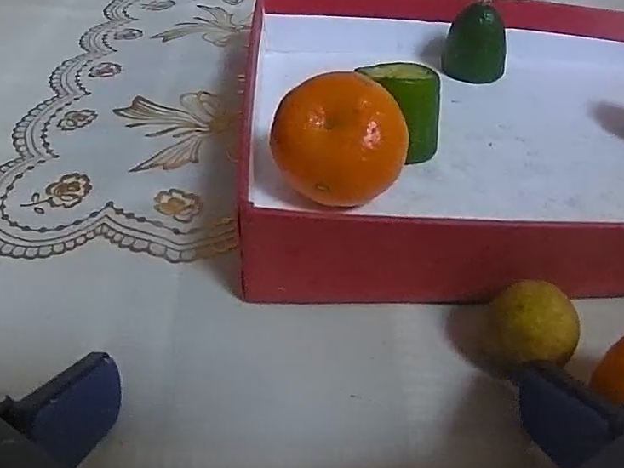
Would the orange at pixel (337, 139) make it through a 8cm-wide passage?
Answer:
yes
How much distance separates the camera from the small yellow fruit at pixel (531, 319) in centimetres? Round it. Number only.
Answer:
15
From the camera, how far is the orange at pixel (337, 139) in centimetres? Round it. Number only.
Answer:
19
